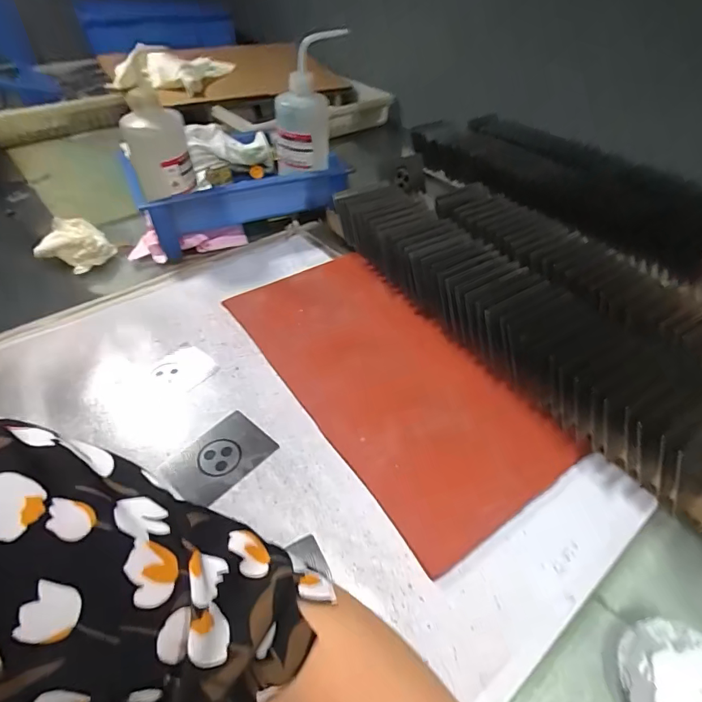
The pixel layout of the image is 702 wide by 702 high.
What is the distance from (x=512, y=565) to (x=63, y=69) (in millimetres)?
1703

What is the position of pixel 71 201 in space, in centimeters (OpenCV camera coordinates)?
(-55.0, -29.4, 86.6)

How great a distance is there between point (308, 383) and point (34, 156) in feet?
2.955

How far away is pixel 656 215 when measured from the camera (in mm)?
615

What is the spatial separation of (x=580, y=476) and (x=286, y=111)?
57.9 centimetres

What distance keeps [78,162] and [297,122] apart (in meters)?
0.527

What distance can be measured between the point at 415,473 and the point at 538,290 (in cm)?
21.5

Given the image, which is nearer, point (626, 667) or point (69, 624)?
point (69, 624)

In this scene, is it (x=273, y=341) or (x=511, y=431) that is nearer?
(x=511, y=431)

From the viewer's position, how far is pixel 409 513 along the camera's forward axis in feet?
1.163

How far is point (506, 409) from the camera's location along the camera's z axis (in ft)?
1.427

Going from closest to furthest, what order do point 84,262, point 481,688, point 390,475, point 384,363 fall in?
point 481,688, point 390,475, point 384,363, point 84,262

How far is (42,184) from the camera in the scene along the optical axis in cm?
89.3

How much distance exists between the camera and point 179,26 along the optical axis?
1.185 m

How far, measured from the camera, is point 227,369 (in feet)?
1.555

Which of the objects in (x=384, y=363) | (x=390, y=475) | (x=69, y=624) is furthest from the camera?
(x=384, y=363)

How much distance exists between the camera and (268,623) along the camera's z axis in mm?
190

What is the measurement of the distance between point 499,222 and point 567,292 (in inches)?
5.54

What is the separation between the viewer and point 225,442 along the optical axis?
1.319ft

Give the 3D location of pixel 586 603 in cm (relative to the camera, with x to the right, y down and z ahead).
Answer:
(17.0, 18.2, 31.8)

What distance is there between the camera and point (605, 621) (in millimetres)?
313

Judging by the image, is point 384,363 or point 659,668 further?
point 384,363

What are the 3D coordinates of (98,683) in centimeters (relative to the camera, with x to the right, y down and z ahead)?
(-9.5, 12.5, 16.5)
